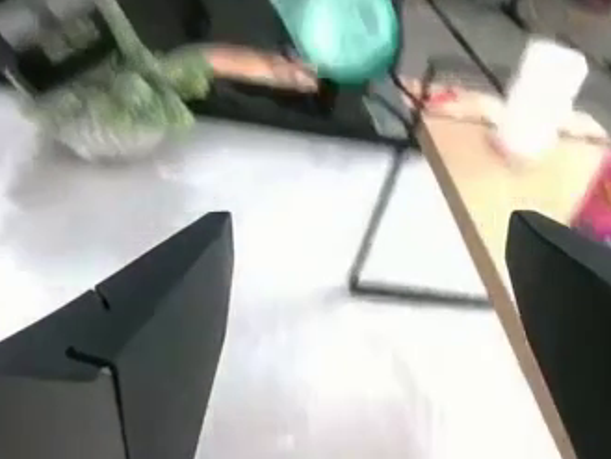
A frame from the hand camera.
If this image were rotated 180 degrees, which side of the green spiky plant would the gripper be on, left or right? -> left
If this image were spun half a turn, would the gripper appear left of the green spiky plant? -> yes
